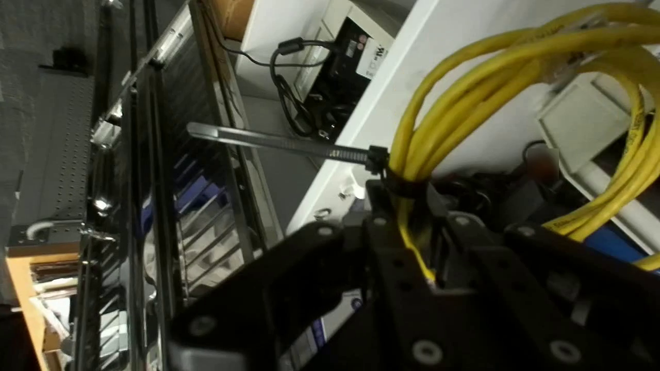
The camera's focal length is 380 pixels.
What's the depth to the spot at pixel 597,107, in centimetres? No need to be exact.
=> 27 centimetres
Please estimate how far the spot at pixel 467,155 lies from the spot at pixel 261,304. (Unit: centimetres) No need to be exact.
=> 32 centimetres
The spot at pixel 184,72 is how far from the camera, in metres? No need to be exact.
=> 0.66 metres
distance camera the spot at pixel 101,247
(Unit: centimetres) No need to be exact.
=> 66 centimetres
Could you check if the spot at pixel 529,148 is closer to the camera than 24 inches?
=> Yes
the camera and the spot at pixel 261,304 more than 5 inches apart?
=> No
